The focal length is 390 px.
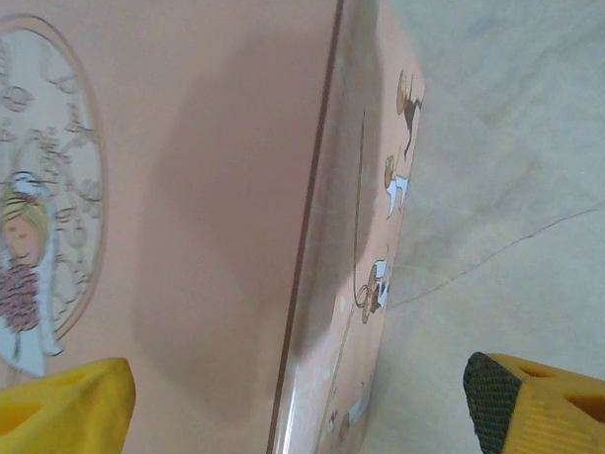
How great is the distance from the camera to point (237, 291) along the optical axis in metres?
0.09

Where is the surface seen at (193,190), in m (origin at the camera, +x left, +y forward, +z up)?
(0.028, 0.099, 0.009)

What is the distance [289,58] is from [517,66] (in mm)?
98

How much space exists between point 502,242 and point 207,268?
0.11 metres

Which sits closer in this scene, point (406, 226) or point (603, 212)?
point (603, 212)

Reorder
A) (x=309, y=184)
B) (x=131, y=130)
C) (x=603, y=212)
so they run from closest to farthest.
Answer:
(x=309, y=184), (x=131, y=130), (x=603, y=212)

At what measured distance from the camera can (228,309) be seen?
95 mm

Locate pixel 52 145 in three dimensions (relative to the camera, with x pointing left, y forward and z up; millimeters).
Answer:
(82, 125, 27)

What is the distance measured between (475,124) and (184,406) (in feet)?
0.45

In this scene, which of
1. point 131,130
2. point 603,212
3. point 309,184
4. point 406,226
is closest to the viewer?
point 309,184

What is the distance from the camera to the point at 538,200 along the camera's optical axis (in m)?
0.14

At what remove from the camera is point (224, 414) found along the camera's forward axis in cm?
9.6

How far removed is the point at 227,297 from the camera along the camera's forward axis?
0.10 meters

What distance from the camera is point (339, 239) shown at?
0.10 m

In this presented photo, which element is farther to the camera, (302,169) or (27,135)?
(27,135)

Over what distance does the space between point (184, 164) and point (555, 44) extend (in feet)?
0.43

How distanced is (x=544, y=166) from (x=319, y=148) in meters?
0.10

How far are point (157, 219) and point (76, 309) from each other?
4.7 cm

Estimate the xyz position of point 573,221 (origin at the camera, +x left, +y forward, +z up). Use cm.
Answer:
(-9.3, 13.3, 0.2)

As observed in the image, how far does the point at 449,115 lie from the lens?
5.93 inches

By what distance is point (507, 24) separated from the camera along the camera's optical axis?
0.14 meters

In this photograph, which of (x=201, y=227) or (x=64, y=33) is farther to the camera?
(x=64, y=33)

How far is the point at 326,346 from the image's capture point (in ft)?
0.33
